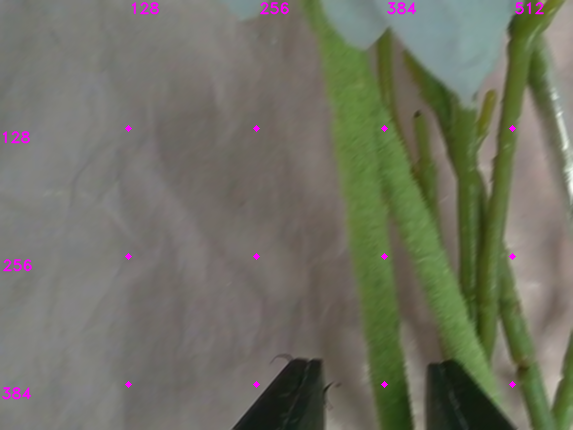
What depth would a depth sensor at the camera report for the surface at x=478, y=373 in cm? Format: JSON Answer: {"result_cm": 8.9}
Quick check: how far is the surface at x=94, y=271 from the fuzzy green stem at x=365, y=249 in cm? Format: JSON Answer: {"result_cm": 5.0}
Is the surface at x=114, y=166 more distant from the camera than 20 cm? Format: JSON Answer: {"result": false}
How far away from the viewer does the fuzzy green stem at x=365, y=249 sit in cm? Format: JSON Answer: {"result_cm": 8.8}
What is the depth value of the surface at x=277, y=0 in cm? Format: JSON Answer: {"result_cm": 10.4}
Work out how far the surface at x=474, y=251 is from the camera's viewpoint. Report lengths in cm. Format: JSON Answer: {"result_cm": 9.4}
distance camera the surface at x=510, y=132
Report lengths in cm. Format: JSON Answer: {"result_cm": 9.0}
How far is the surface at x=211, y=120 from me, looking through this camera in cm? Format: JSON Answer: {"result_cm": 10.4}
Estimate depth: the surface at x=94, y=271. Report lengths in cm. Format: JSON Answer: {"result_cm": 10.3}
